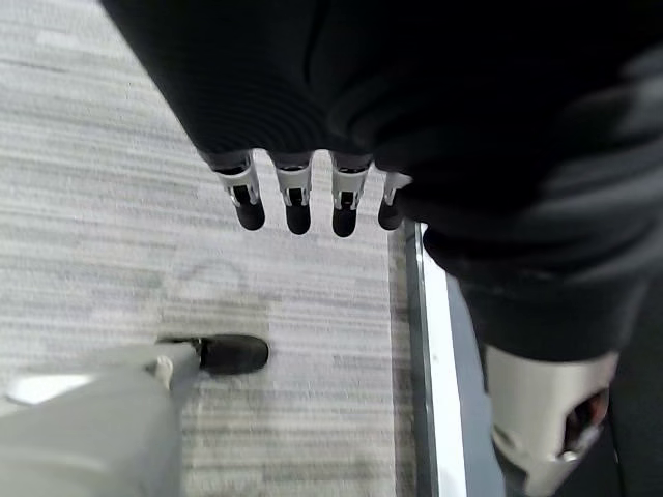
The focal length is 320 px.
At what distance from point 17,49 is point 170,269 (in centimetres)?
54.0

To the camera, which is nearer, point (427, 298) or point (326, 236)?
point (427, 298)

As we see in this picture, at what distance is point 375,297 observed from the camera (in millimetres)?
658

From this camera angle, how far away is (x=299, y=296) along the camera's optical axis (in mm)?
616

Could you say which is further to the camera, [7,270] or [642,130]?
[7,270]

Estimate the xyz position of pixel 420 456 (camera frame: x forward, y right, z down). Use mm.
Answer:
(530, 130, 311)

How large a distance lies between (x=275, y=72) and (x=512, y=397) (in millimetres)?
75

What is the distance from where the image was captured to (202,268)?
58.3 centimetres

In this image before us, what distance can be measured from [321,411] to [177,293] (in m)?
0.326

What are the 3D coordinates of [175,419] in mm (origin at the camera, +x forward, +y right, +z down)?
(229, -117, 109)

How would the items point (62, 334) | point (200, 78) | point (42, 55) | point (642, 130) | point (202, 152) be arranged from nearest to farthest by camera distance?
point (642, 130) < point (200, 78) < point (202, 152) < point (62, 334) < point (42, 55)

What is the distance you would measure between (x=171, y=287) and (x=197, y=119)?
0.552 meters

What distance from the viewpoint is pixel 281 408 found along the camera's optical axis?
55.3cm

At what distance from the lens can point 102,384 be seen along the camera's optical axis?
0.219m

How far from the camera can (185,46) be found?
0.057 meters

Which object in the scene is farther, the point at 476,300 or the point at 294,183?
the point at 294,183

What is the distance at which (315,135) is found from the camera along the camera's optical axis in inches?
3.31

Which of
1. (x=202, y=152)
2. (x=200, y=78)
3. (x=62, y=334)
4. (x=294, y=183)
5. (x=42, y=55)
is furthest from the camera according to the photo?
(x=42, y=55)

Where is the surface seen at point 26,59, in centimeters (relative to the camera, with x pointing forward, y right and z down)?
(60.7, -60.6, -39.8)

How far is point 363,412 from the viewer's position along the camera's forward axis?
0.587 metres

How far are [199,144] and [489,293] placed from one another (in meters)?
0.084

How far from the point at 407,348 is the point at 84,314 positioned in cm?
56.5

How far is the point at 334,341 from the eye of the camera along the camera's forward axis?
60.9cm
